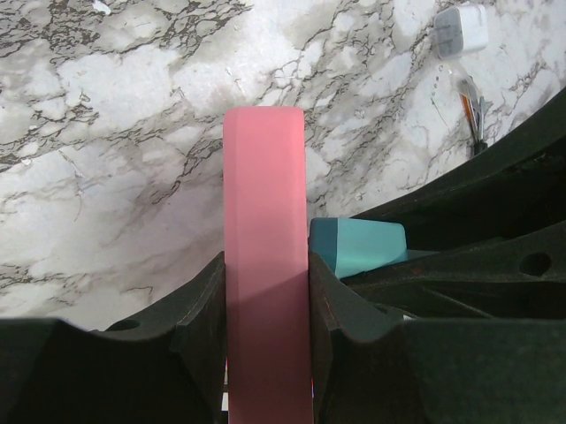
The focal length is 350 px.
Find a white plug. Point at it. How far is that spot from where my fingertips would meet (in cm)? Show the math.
Where the fingertips would meet: pixel (270, 260), depth ≈ 14.9 cm
White plug: pixel (461, 26), depth ≈ 30.9 cm
Ahead = object depth − fingertip depth = 30.9 − 14.9 = 16.0 cm
Right of the fingertips ≈ 16.5 cm
Down from the fingertips ≈ -19.1 cm
Total distance = √(ahead² + right² + down²) = √(16.0² + 16.5² + (-19.1)²) = 29.9 cm
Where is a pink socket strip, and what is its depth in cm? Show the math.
Pixel: (270, 392)
Edges: (227, 266), (307, 264)
Size in the image = √((307 − 227)² + (266 − 264)²) = 80 px
Physical size ≈ 2.8 cm
Depth = focal length × physical size ÷ size in the image = 350 × 2.8 ÷ 80 = 12.2 cm
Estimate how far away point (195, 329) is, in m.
0.083
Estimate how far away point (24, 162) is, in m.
0.172
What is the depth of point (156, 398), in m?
0.061
